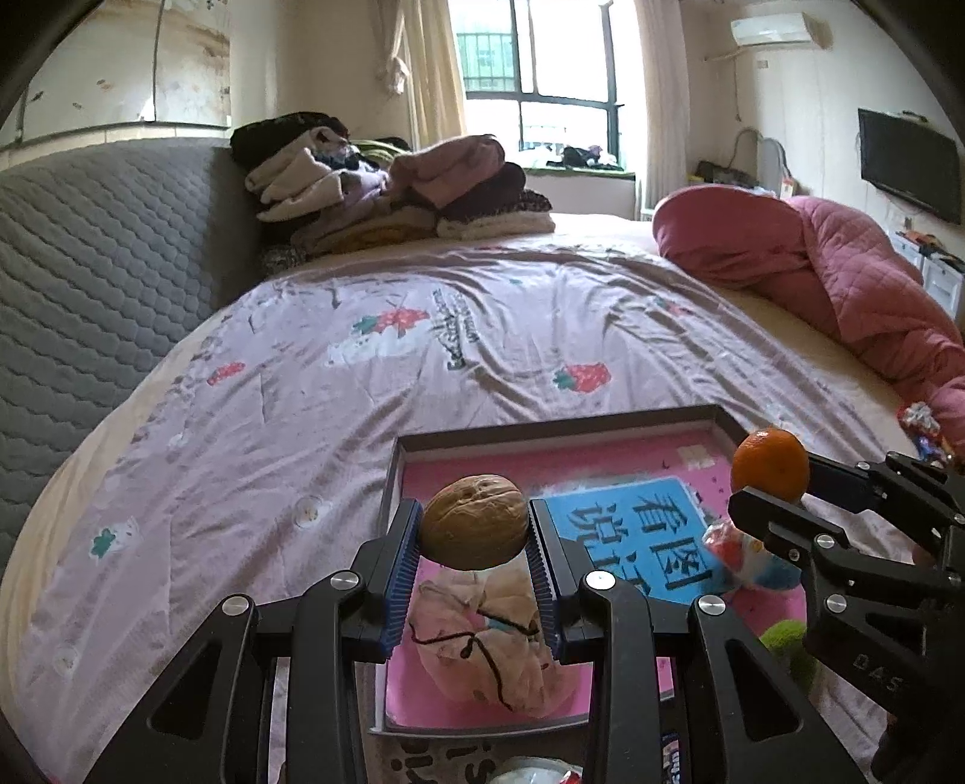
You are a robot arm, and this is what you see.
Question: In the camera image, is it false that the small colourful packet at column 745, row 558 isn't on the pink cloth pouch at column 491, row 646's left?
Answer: no

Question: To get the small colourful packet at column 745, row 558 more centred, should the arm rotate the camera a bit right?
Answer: yes

